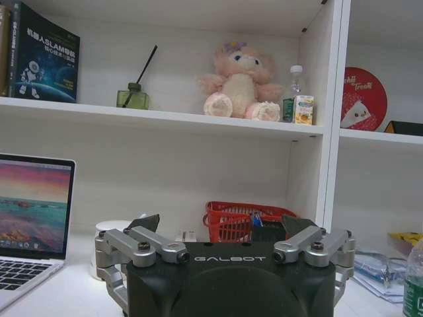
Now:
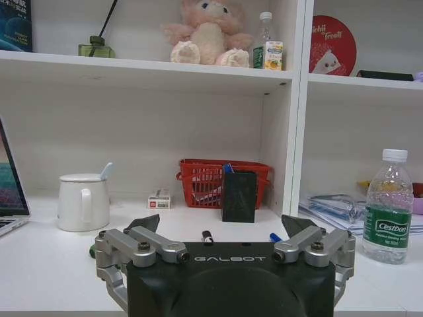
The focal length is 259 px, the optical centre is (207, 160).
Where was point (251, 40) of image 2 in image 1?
[281, 90]
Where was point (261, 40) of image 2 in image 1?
[291, 91]
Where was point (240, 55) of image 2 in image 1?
[271, 108]
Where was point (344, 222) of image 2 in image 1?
[378, 285]
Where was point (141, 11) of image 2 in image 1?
[176, 60]
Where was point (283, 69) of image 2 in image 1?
[313, 122]
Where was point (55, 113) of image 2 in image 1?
[91, 152]
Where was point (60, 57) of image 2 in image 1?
[103, 108]
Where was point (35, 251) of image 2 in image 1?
[71, 305]
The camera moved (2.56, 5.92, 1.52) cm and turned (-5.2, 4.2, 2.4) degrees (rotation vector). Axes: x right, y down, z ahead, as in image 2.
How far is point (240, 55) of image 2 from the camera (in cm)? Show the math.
Same point in image 1: (271, 108)
Lens distortion: small
Without the rotation = (271, 108) rotated by (5.2, -4.2, -2.4) degrees = (250, 82)
Parallax in y = 82 - 55 = 27 px
Pixels from centre = 82 - 160 = -78 px
Depth = (focal length × move down - pixels from centre × move ahead) / parallax = (259 × 5.92 - (-78) × 1.52) / 27 = (1533.28 - (-118.56)) / 27 = 1651.84 / 27 = 61.2 cm
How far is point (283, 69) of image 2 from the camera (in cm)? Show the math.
Same point in image 1: (313, 122)
Lens distortion: small
Without the rotation = (313, 122) rotated by (5.2, -4.2, -2.4) degrees = (291, 95)
Parallax in y = 95 - 69 = 26 px
Pixels from centre = 95 - 160 = -65 px
Depth = (focal length × move down - pixels from centre × move ahead) / parallax = (259 × 5.92 - (-65) × 1.52) / 26 = (1533.28 - (-98.8)) / 26 = 1632.08 / 26 = 62.8 cm
